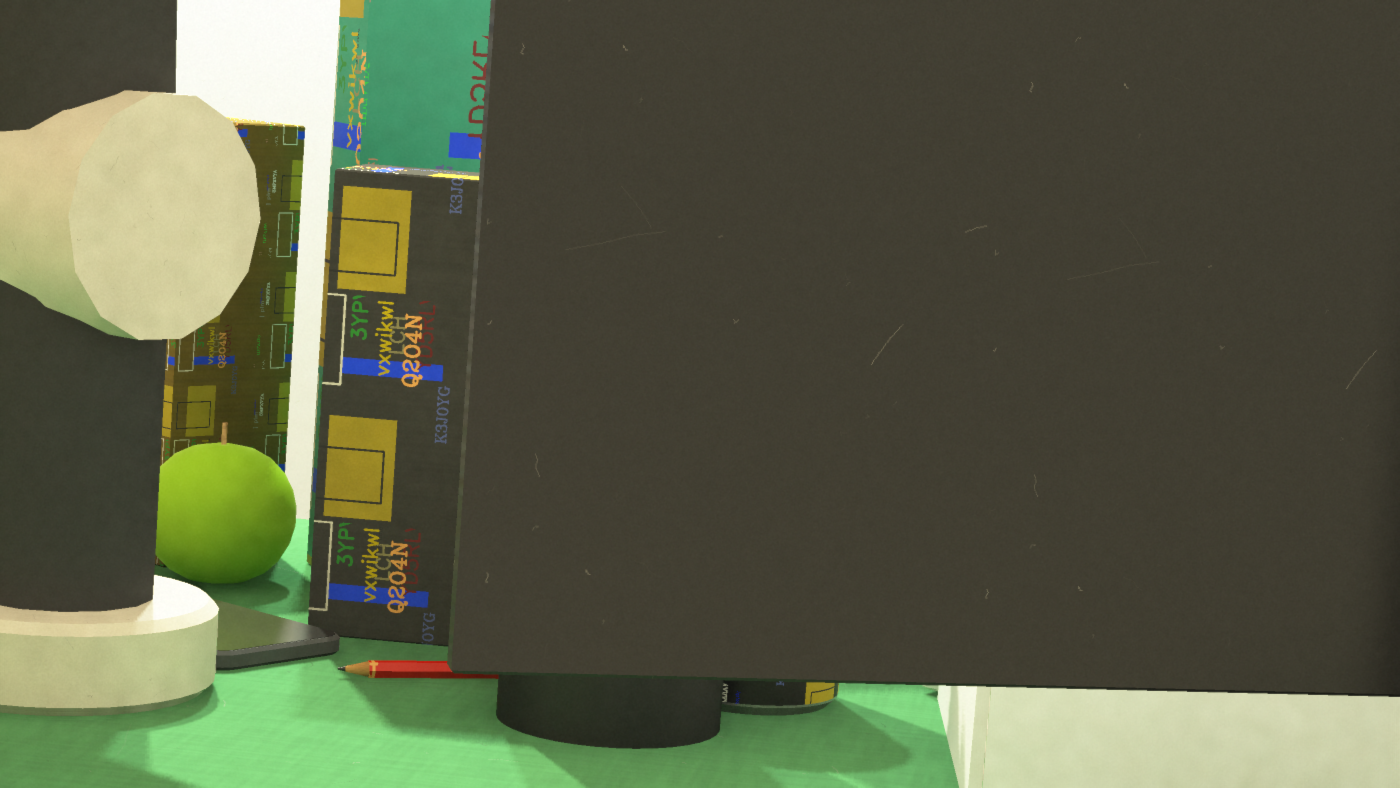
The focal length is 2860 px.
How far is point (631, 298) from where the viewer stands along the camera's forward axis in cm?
74.7

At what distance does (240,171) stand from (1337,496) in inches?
18.62

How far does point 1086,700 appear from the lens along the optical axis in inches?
39.86

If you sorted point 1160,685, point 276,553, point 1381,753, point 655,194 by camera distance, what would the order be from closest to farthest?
point 655,194 < point 1160,685 < point 1381,753 < point 276,553

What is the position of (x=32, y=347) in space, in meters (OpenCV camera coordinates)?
(-0.249, -0.017, 1.068)

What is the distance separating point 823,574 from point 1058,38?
15.6cm

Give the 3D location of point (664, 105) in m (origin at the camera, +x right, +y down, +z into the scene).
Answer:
(-0.009, -0.075, 0.743)

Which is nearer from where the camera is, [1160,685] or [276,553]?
[1160,685]

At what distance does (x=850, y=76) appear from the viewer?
75.3 cm

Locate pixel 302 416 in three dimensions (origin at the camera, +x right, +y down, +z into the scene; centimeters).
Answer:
(-26.3, 1.5, 189.5)

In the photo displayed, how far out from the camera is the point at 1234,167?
2.558 feet

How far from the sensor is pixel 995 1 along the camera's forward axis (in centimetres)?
75.9

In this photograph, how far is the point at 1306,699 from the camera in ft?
3.315

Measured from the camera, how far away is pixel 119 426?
1082mm

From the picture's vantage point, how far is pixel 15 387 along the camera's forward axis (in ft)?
3.520

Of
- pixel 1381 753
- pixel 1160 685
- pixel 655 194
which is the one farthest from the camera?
pixel 1381 753

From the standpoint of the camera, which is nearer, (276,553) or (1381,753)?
(1381,753)

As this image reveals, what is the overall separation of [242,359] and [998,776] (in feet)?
1.686

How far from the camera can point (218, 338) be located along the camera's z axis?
1.371 metres

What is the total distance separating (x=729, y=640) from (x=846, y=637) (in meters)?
0.032

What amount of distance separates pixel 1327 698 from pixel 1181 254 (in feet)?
0.942

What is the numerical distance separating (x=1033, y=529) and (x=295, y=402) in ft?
3.842

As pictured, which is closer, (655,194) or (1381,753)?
(655,194)
